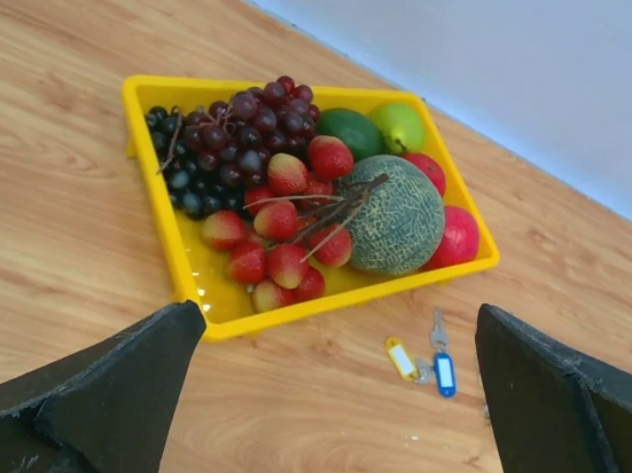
To line the blue tag at (441, 361) up with the gripper, the robot's other arm would have to move it in this image to the left.
The gripper lines up with the yellow tray at (228, 306) by moving to the left.
Direction to move the gripper sideways, toward the melon at (397, 226): right.
In this shot, the vertical image direction of the blue tag at (441, 361) with respect to the melon at (397, 226) is down.
